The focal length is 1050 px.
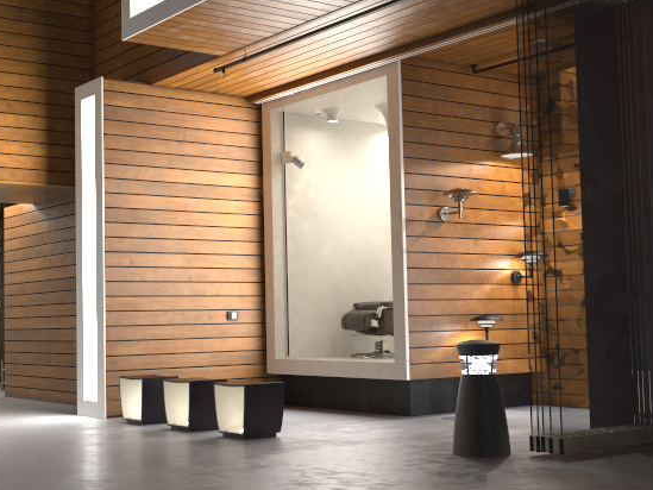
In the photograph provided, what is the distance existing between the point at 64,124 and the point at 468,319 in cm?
447

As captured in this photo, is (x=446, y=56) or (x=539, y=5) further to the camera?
(x=446, y=56)

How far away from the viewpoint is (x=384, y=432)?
780 centimetres

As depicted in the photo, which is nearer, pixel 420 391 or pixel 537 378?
pixel 537 378

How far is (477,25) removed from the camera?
8034mm

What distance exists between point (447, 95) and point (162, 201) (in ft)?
9.15

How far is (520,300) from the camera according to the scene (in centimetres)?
970

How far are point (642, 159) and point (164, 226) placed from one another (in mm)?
4590

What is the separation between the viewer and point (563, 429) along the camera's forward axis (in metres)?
6.23

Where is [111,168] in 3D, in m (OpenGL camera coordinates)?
(-1.95, 0.70, -9.48)

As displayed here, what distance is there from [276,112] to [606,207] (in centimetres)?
457

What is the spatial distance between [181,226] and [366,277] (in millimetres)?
2188

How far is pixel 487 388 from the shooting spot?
6405mm

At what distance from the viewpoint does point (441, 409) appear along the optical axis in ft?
30.3

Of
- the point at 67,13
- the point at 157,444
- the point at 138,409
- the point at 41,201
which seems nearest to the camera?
the point at 157,444

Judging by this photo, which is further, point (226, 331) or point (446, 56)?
point (226, 331)

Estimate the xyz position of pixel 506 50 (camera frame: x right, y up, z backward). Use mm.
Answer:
(1504, 1634, -8956)

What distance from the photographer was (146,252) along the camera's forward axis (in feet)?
31.7

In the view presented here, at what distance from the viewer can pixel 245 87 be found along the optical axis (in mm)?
10023

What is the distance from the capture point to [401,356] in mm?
8836

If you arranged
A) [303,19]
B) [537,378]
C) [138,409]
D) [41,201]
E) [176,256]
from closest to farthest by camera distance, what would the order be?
1. [537,378]
2. [303,19]
3. [138,409]
4. [176,256]
5. [41,201]

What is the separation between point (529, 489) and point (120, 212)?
5.43 meters

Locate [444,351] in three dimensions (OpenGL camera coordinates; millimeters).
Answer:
(1002, -910, -9063)
